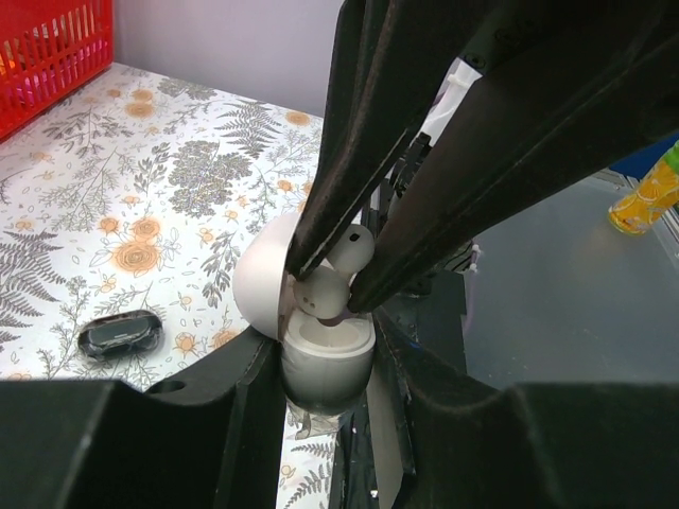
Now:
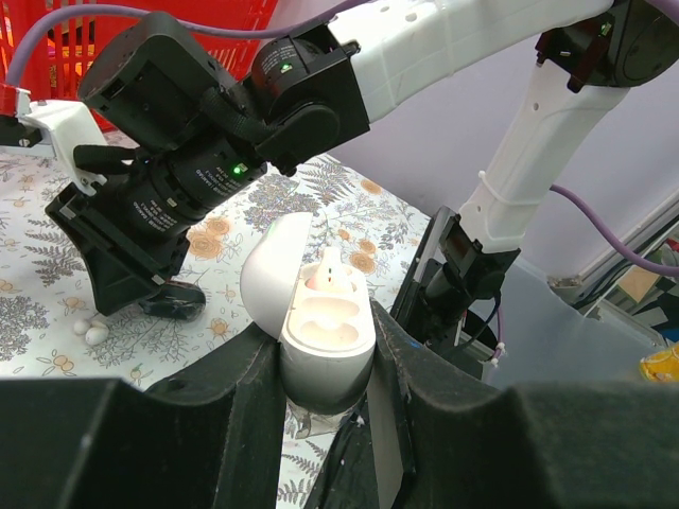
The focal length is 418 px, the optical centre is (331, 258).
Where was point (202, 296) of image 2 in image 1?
[155, 319]
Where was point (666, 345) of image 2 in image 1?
[629, 185]
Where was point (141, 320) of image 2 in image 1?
[100, 369]
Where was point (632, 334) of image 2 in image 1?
[596, 185]
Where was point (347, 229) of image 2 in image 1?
[287, 178]
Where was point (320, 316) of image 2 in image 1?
moved
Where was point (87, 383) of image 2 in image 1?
on the gripper
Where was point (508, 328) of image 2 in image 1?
hidden
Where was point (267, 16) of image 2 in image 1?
out of view
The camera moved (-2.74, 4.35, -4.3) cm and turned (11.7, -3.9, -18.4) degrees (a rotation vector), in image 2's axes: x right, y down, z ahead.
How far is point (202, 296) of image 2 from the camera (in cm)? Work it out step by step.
In image 1: (155, 319)
Lens distortion: small
Corrected for the turn = (155, 319) rotated by (-11.7, 3.9, 18.4) degrees = (158, 349)
Shift in y = 349 - 296 = 53 px
Pixels from centre = 349 - 258 = 91 px
Depth = (focal length · move down - pixels from centre · move ahead) / shift = (418 · 4.35 - 91 · (-4.3)) / 53 = (1818.3 - (-391.3)) / 53 = 2209.6 / 53 = 41.7 cm
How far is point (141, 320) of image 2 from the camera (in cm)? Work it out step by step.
In image 1: (100, 369)
Lens distortion: small
Corrected for the turn = (100, 369) rotated by (-11.7, 3.9, 18.4) degrees = (87, 380)
Shift in y = 380 - 320 = 60 px
Pixels from centre = 380 - 258 = 122 px
Depth = (focal length · move down - pixels from centre · move ahead) / shift = (418 · 4.35 - 122 · (-4.3)) / 60 = (1818.3 - (-524.6)) / 60 = 2342.9 / 60 = 39.0 cm
